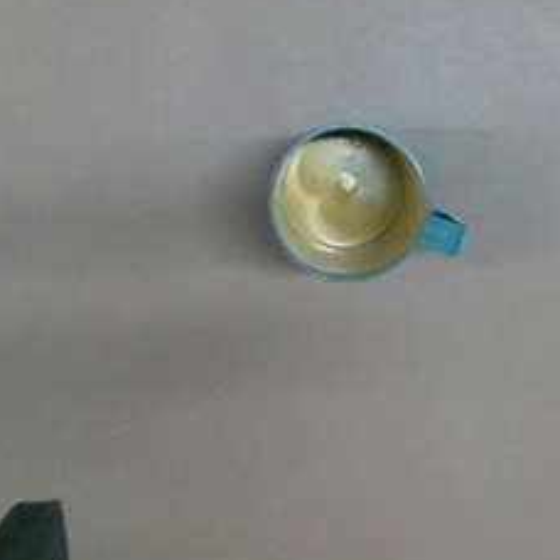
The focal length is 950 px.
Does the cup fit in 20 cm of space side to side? Yep
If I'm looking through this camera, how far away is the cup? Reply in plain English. The depth at the cup is 57.8 cm.
